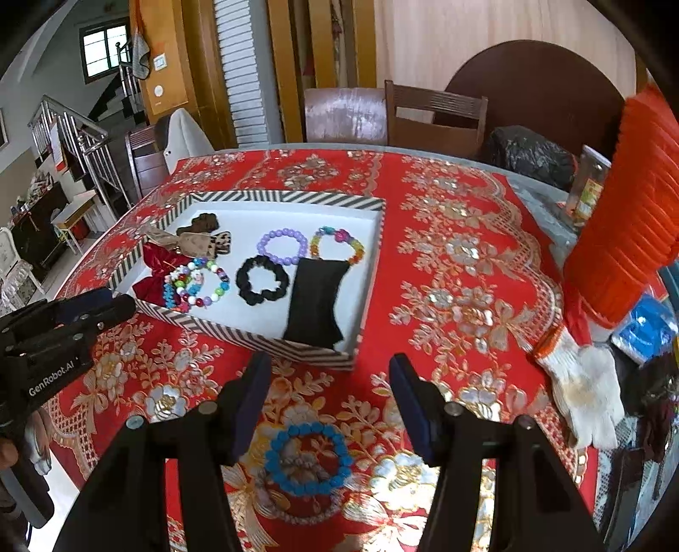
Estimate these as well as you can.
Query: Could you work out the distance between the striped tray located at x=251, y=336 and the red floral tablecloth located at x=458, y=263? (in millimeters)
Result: Roughly 248 mm in a straight line.
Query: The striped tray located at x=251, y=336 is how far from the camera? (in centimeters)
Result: That's 19.9 cm.
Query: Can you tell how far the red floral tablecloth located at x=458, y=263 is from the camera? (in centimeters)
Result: About 28.7 cm from the camera.
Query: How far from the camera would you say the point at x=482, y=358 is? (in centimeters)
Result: Looks like 20.5 cm.
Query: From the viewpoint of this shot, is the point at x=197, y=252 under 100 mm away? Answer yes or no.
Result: no
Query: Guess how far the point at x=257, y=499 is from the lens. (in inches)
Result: It's about 5.6 in away.
